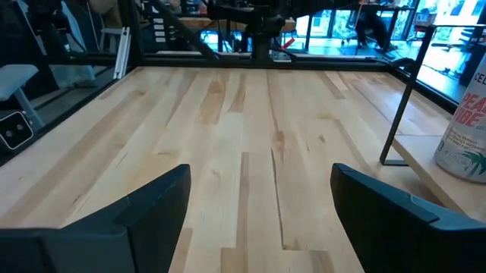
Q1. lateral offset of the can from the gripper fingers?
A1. 20.9 cm right

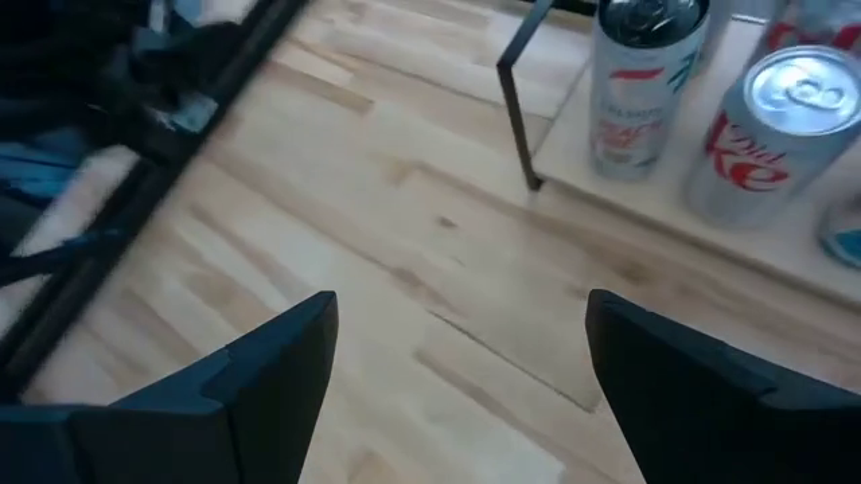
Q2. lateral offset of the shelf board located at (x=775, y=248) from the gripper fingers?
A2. 23.6 cm right

